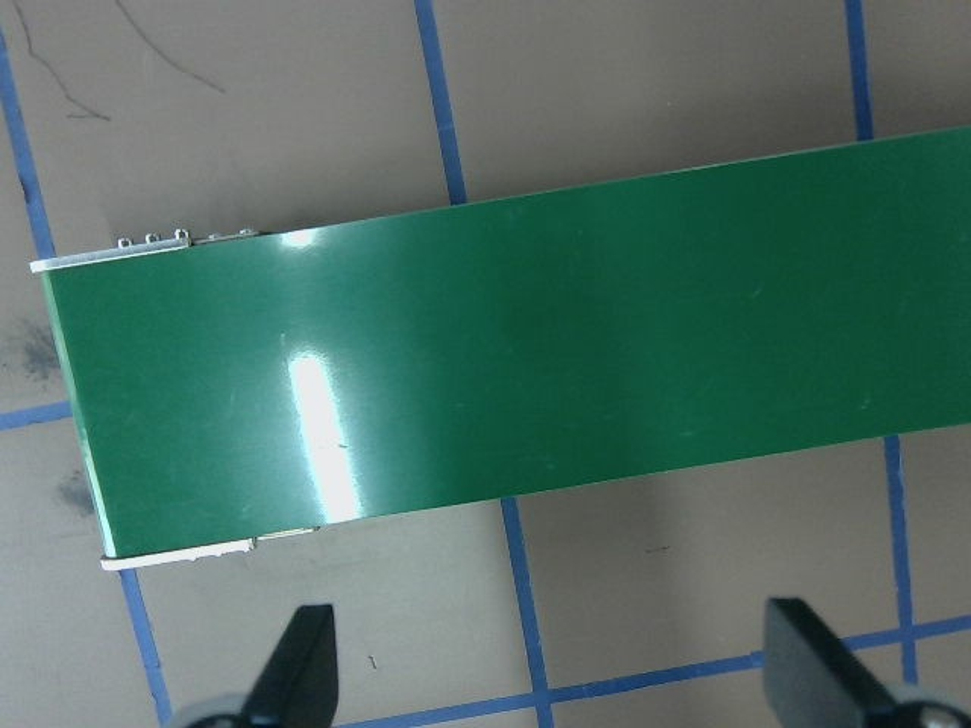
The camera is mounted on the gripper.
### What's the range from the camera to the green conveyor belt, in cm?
About 35.3 centimetres.

